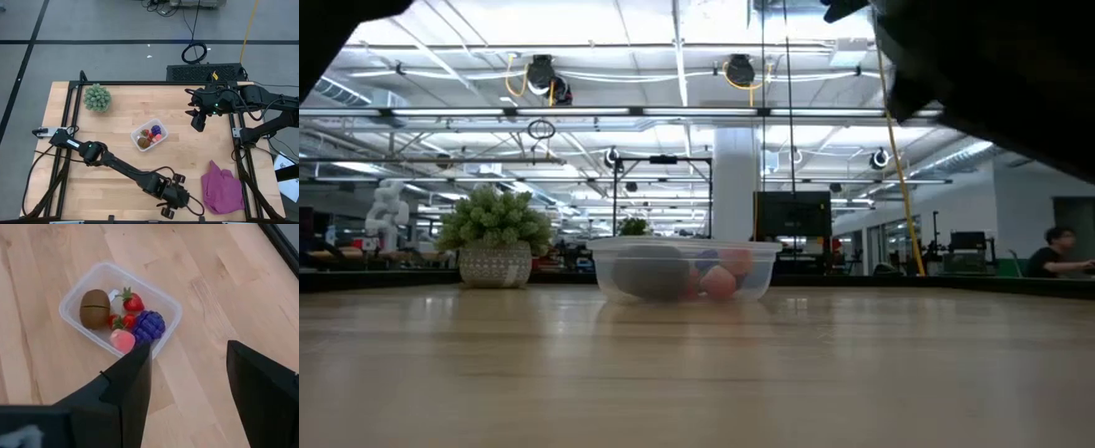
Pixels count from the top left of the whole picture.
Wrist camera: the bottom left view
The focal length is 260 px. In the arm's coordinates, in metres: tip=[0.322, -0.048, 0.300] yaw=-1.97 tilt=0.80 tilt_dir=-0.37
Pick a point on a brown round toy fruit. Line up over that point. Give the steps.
Brown round toy fruit: at (95, 308)
Where the gripper would land: (176, 407)
Error right in the image ≈ -0.124 m
Error up in the image ≈ 0.141 m
Image right, in the arm's axes = (cos(yaw), sin(yaw)) = (cos(-1.97), sin(-1.97)) = (-0.389, -0.921)
Image up, in the arm's axes = (-sin(yaw), cos(yaw)) = (0.921, -0.389)
Move = error right · image right + error up · image up = -0.124 · (-0.389, -0.921) + 0.141 · (0.921, -0.389) = (0.178, 0.059) m
Target = tip + move = (0.322, -0.048) + (0.178, 0.059) = (0.500, 0.011) m
Length of the move = √(0.178² + 0.059²) = 0.188 m
Already lined up (within 0.02 m)? 0.188 ≥ 0.02, so no
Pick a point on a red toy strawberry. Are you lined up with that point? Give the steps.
Red toy strawberry: at (132, 301)
Where the gripper would land: (176, 407)
Error right in the image ≈ -0.070 m
Error up in the image ≈ 0.163 m
Image right, in the arm's axes = (cos(yaw), sin(yaw)) = (cos(-1.97), sin(-1.97)) = (-0.389, -0.921)
Image up, in the arm's axes = (-sin(yaw), cos(yaw)) = (0.921, -0.389)
Move = error right · image right + error up · image up = -0.070 · (-0.389, -0.921) + 0.163 · (0.921, -0.389) = (0.177, 0.001) m
Target = tip + move = (0.322, -0.048) + (0.177, 0.001) = (0.499, -0.047) m
Length of the move = √(0.177² + 0.001²) = 0.177 m
Lined up (within 0.02 m)? 0.177 ≥ 0.02, so no
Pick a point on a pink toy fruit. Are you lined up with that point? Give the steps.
Pink toy fruit: at (121, 339)
Where the gripper would land: (176, 407)
Error right in the image ≈ -0.080 m
Error up in the image ≈ 0.090 m
Image right, in the arm's axes = (cos(yaw), sin(yaw)) = (cos(-1.97), sin(-1.97)) = (-0.389, -0.921)
Image up, in the arm's axes = (-sin(yaw), cos(yaw)) = (0.921, -0.389)
Move = error right · image right + error up · image up = -0.080 · (-0.389, -0.921) + 0.090 · (0.921, -0.389) = (0.114, 0.039) m
Target = tip + move = (0.322, -0.048) + (0.114, 0.039) = (0.436, -0.009) m
Length of the move = √(0.114² + 0.039²) = 0.120 m
Lined up (within 0.02 m)? 0.120 ≥ 0.02, so no
